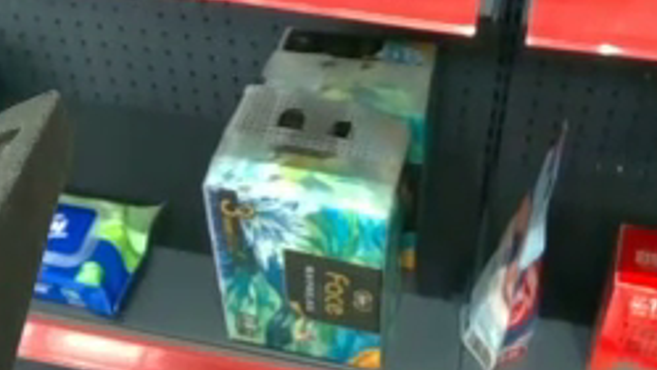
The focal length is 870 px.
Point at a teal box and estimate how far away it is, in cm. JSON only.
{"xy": [304, 170], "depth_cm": 61.4}
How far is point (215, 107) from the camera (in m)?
0.925
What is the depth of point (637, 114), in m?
0.801
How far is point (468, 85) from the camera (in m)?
0.817
